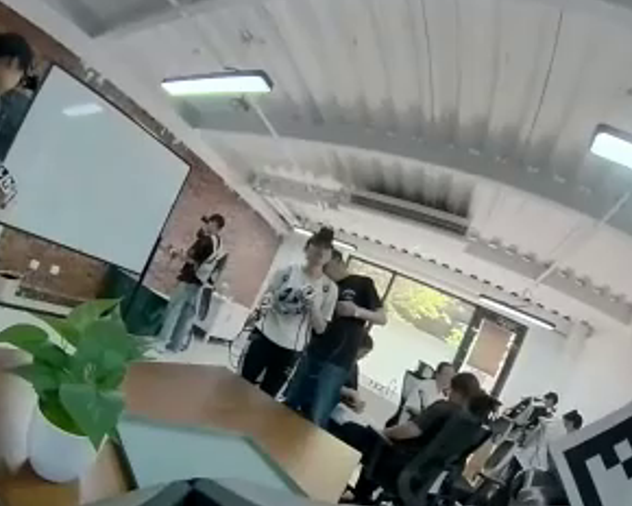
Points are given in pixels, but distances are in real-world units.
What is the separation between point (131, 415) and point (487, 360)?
18.199 feet

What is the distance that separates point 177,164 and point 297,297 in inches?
49.23

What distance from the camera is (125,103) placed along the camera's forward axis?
3044mm

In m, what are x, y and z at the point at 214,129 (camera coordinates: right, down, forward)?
(-1.165, -1.559, 3.913)

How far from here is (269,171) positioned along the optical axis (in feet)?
16.544

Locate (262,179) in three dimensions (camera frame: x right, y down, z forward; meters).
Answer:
(-0.776, -1.129, 5.071)

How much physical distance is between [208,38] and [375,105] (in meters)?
1.554

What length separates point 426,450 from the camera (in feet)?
5.918

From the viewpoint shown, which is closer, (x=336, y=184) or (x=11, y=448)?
(x=11, y=448)

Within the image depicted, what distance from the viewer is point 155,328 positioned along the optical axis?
3.574m

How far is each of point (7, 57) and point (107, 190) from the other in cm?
100.3

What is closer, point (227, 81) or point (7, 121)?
point (7, 121)

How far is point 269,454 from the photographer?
62.0cm

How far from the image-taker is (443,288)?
17.174ft

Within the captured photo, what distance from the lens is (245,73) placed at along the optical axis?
237.2 cm

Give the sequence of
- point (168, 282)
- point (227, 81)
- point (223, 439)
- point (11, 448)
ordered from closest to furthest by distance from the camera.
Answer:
1. point (11, 448)
2. point (223, 439)
3. point (227, 81)
4. point (168, 282)

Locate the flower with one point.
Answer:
(68,376)

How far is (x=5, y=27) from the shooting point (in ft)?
5.680
